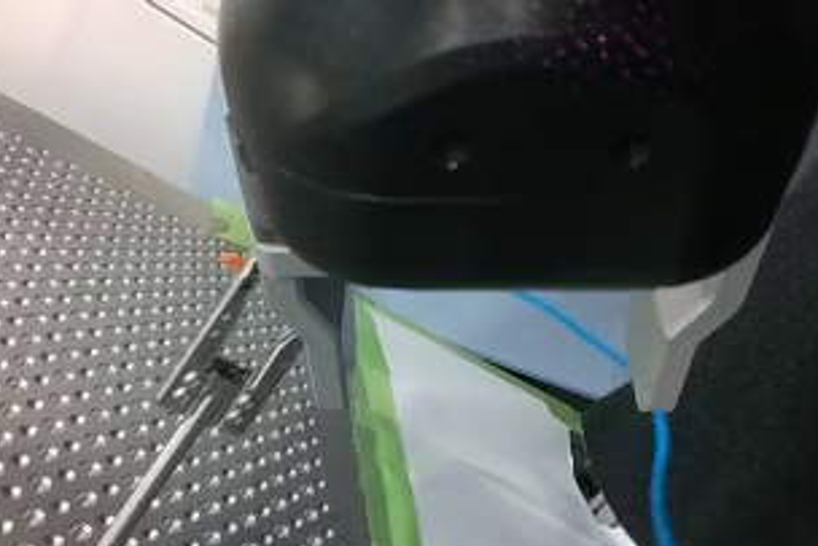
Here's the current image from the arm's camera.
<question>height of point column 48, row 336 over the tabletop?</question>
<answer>Around 0.0 cm.</answer>
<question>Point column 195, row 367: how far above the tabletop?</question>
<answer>Around 12.2 cm.</answer>
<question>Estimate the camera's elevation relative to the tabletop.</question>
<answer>Around 25.6 cm.</answer>
